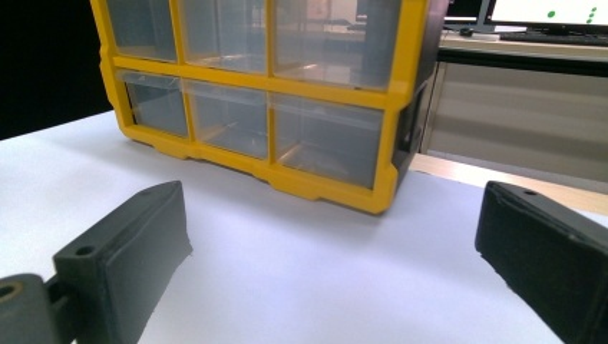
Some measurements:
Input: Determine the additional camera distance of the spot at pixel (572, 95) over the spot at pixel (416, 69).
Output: About 95.3 cm.
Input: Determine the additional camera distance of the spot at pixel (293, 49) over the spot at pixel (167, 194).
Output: About 20.4 cm.
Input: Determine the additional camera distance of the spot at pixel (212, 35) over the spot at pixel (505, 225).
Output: About 24.4 cm.
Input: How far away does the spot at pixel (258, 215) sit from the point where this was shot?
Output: About 30.6 cm.
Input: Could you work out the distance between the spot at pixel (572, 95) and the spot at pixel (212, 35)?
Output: About 144.0 cm.
